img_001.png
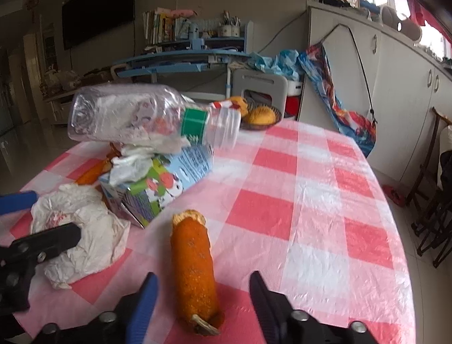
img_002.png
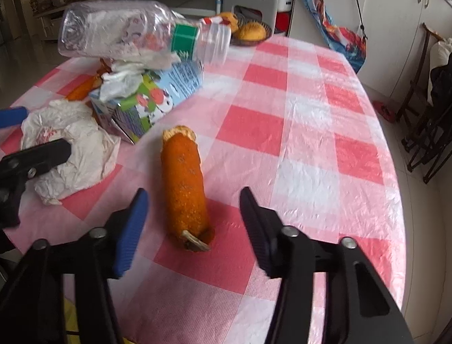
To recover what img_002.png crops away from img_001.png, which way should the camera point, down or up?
up
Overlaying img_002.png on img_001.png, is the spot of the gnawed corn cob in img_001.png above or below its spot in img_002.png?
below
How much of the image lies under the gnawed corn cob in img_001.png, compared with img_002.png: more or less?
less
